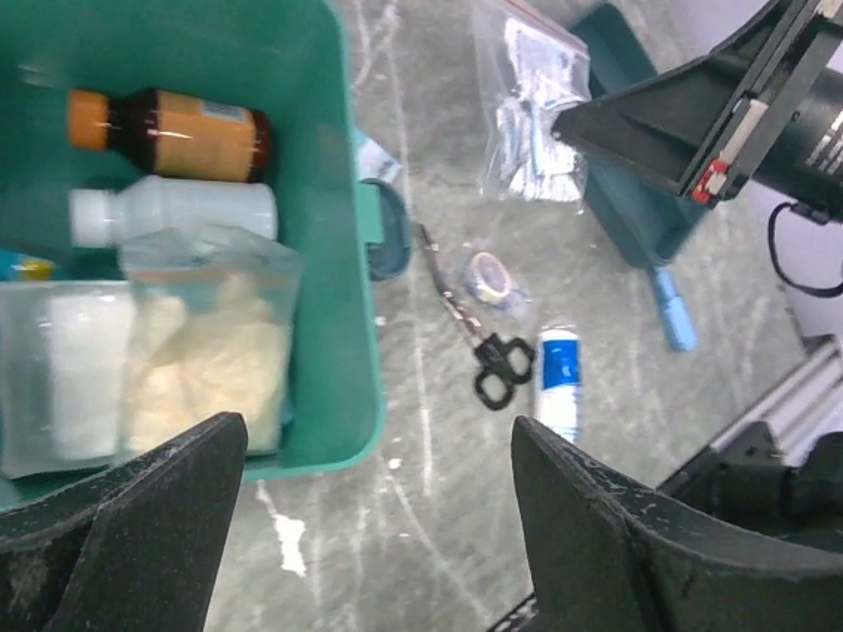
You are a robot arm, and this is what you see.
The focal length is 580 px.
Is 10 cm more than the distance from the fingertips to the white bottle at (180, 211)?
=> no
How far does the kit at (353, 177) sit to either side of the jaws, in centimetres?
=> left by 2.3 cm
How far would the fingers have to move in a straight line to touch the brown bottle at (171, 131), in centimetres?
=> 23.3 cm
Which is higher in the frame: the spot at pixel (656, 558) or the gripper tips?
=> the gripper tips
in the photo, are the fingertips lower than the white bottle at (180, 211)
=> yes
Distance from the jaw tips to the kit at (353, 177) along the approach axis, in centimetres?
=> 14.2 cm
